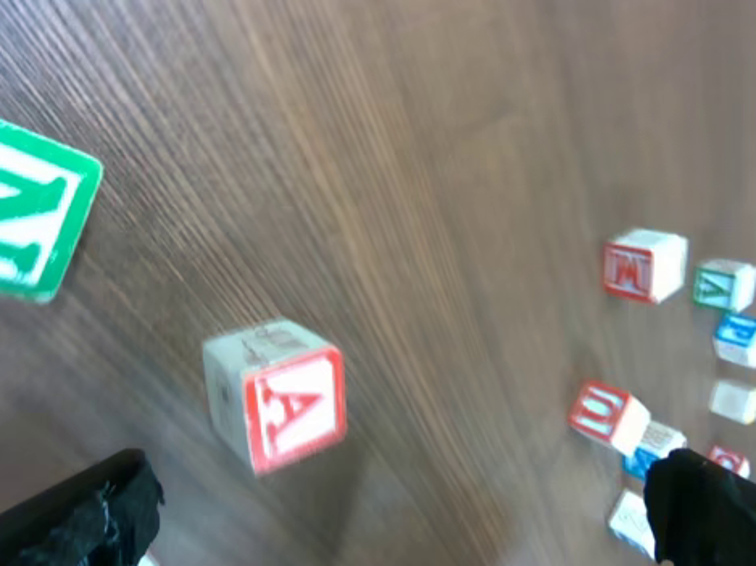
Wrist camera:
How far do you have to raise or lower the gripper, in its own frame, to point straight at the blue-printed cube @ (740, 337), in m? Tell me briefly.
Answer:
You'd move 0.150 meters down.
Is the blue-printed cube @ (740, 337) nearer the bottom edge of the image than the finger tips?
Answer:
No.
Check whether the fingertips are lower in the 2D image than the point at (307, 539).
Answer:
No.
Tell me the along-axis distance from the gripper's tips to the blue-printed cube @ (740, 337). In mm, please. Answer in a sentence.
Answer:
Along the tool axis, the blue-printed cube @ (740, 337) sits beyond the tool tip by 298 millimeters.
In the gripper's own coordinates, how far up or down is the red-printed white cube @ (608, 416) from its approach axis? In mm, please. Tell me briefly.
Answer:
The gripper should go 121 millimeters down.
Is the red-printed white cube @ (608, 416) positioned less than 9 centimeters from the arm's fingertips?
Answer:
No
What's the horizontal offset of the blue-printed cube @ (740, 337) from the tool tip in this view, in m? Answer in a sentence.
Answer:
Compared with the fingertips, the blue-printed cube @ (740, 337) sits off to the side by 0.273 meters right.
